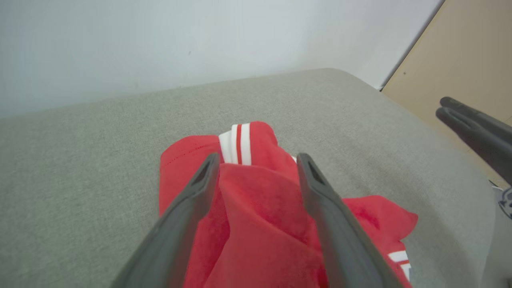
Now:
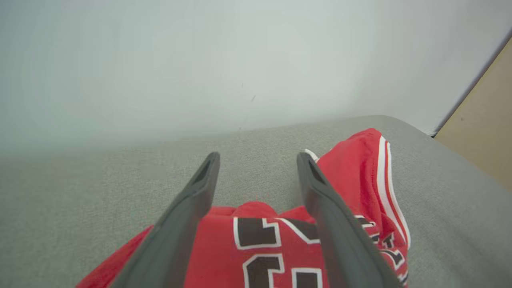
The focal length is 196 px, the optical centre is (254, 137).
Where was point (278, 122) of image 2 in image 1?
[225, 78]
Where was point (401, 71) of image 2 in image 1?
[350, 22]
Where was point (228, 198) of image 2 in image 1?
[149, 159]
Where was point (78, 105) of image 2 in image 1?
out of view
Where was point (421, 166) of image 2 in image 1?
[360, 113]
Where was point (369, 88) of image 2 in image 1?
[319, 40]
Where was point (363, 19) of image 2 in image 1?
out of view
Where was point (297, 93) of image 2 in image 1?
[243, 44]
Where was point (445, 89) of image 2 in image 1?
[391, 43]
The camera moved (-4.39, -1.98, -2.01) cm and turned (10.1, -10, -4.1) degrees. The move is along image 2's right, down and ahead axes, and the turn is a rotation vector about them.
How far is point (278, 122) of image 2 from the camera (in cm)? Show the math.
Match in image 1: (225, 78)
Lens distortion: small
Corrected for the turn = (225, 78) rotated by (-10.1, 10, 4.1) degrees = (263, 114)
Parallax in x = 263 - 278 = -15 px
Pixels from centre = 263 - 254 = 9 px
Depth = (focal length · move right - pixels from centre · move ahead) / parallax = (196 · (-4.39) - 9 · (-2.01)) / (-15) = (-860.44 - (-18.09)) / (-15) = -842.35 / (-15) = 56.2 cm
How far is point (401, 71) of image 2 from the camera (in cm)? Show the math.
Match in image 1: (350, 22)
Lens distortion: small
Corrected for the turn = (350, 22) rotated by (-10.1, 10, 4.1) degrees = (394, 63)
Parallax in y = 63 - 71 = -8 px, too small to triangulate
Estimated depth ≈ 63.4 cm
